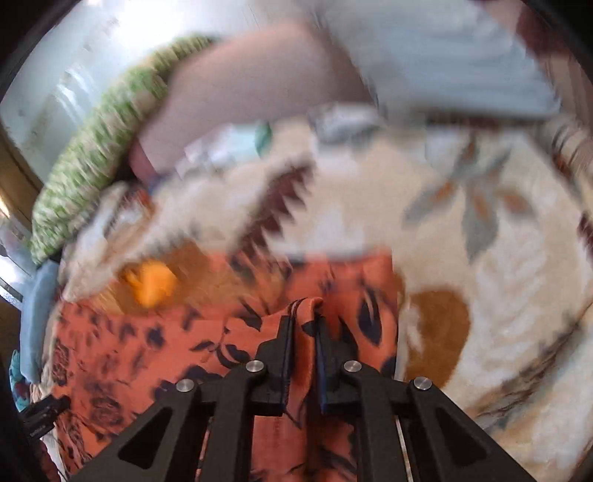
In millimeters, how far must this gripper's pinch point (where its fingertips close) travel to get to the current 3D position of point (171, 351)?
97

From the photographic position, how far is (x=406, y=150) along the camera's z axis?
8.21 inches

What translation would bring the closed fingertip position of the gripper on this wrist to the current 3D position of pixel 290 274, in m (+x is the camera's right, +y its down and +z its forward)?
(-0.008, -0.027, 0.034)

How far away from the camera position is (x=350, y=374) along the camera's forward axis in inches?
2.80

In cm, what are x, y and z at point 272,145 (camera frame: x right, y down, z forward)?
(-3.9, -16.1, 28.6)

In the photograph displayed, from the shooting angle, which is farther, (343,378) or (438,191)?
(438,191)

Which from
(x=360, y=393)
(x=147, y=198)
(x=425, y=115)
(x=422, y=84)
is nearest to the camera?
(x=360, y=393)

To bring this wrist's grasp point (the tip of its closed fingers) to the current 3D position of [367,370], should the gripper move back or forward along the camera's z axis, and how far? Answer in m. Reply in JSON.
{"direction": "back", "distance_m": 0.057}

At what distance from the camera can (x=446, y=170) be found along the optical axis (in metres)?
0.182

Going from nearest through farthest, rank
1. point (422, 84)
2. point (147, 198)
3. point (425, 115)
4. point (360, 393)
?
point (360, 393), point (422, 84), point (425, 115), point (147, 198)

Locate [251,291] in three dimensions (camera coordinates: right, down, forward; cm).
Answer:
(-3.7, 2.2, 16.6)

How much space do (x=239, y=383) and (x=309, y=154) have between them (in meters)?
0.250

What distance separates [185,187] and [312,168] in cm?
20.5

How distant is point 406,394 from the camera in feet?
0.212

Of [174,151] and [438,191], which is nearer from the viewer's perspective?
[438,191]

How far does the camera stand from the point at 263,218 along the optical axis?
0.212 metres

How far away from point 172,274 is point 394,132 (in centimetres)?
28.3

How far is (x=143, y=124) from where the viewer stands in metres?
0.300

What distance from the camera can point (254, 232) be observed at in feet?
0.672

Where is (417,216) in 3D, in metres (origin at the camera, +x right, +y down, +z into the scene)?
(0.096, -0.037, 0.169)

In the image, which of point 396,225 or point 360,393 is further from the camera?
point 396,225

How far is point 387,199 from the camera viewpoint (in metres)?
0.186

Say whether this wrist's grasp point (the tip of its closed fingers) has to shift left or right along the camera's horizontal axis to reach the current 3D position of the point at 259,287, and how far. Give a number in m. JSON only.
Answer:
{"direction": "left", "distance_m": 0.032}

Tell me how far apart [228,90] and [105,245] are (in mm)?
358

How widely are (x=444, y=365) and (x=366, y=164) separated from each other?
19.6 centimetres

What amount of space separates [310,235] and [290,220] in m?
0.027

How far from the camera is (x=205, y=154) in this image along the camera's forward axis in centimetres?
31.8
